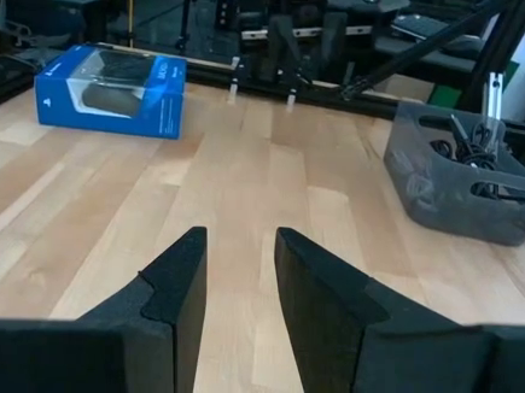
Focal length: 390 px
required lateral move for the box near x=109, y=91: Left
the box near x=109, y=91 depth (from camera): 19.6 inches
